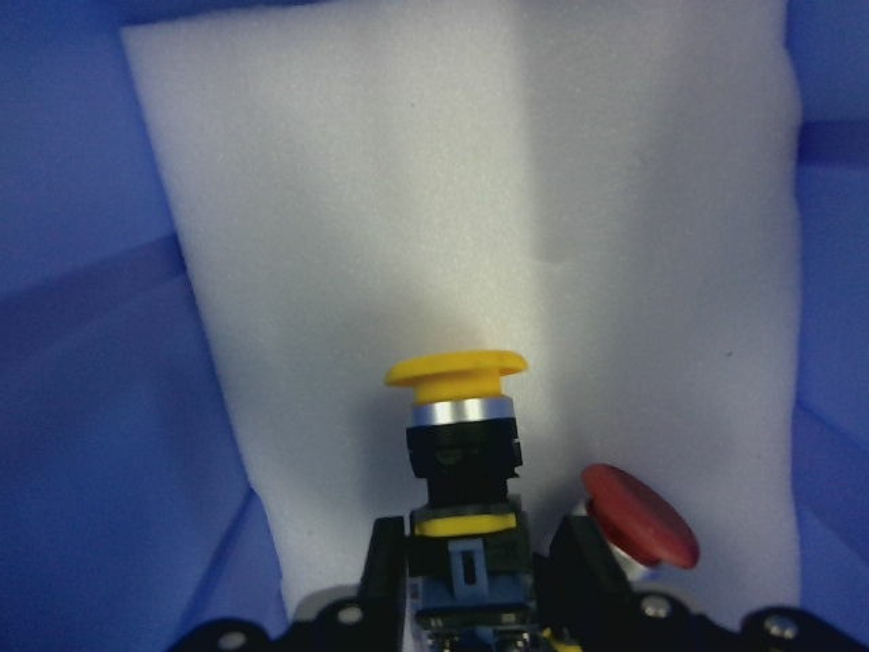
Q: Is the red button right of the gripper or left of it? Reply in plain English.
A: To center on the red button, the arm must translate right.
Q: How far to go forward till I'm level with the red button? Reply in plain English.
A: Along where the gripper points, the separation between its tips and the red button is 2.0 cm.
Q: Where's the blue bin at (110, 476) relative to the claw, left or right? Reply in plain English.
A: The side of the gripper that the blue bin is on is the left.
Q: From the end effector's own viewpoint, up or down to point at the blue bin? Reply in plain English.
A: Seen from the hand camera, aiming at the blue bin calls for a shift up.
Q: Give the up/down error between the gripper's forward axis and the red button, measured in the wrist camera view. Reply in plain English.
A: In the tool frame, the up-or-down offset from the tool line to the red button is 0.2 cm up.
